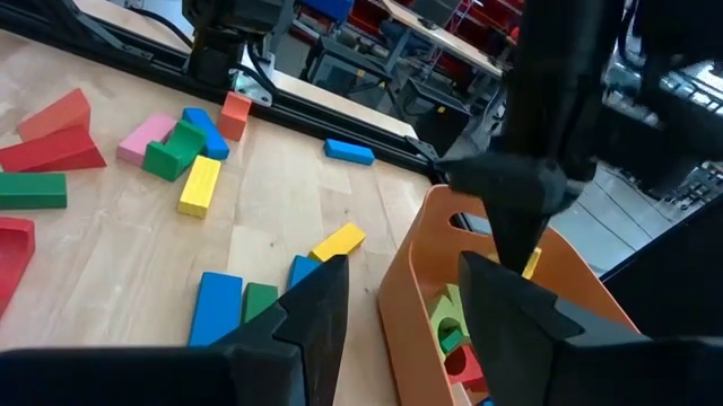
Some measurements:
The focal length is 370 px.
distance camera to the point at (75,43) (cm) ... 39
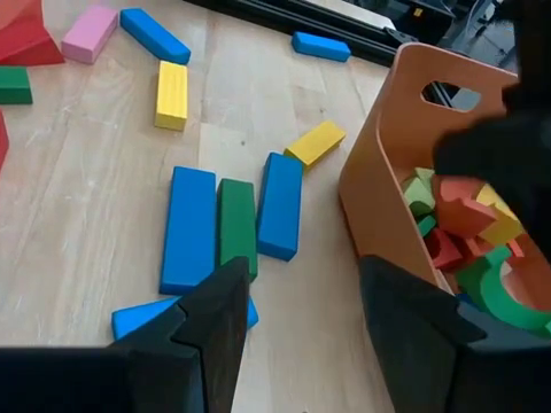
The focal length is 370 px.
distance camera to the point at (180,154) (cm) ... 29
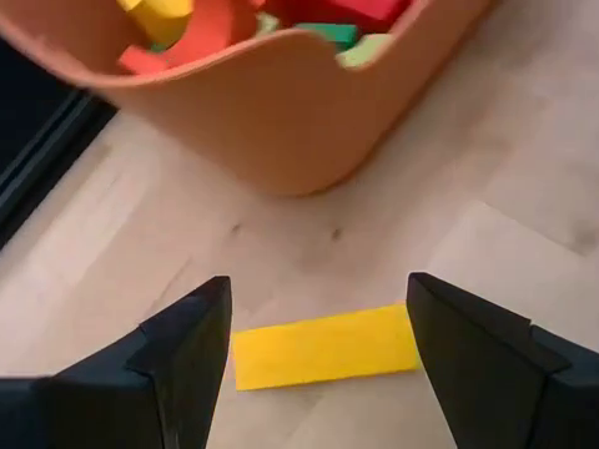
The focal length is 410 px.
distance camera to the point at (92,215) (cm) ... 23
